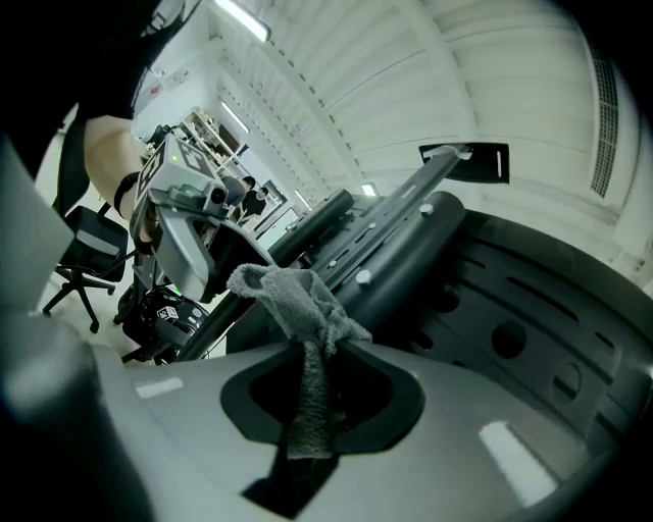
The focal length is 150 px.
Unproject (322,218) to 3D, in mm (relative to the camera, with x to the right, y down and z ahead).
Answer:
(-9, -84, 299)

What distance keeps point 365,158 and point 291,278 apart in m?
2.476

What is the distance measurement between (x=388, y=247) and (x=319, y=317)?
0.287ft

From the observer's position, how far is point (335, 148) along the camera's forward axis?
78.49 inches

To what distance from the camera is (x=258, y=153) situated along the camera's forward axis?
387.7 cm

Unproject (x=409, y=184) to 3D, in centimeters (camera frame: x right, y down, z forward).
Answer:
(16.1, -15.1, 26.3)

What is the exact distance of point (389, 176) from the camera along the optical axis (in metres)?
1.924

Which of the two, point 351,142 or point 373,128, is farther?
point 351,142

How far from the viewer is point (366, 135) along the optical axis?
5.262 ft

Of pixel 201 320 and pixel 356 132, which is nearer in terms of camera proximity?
pixel 201 320

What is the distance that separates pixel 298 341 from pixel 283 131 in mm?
4072

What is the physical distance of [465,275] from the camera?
120mm

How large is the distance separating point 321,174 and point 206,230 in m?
3.823

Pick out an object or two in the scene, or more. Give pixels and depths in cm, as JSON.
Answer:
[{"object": "cloth", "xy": [297, 297], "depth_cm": 9.9}]

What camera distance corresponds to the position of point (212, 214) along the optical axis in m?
0.151

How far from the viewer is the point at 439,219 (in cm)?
12.3

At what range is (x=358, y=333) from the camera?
102 mm

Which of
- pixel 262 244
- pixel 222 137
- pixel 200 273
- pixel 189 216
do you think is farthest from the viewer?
pixel 222 137
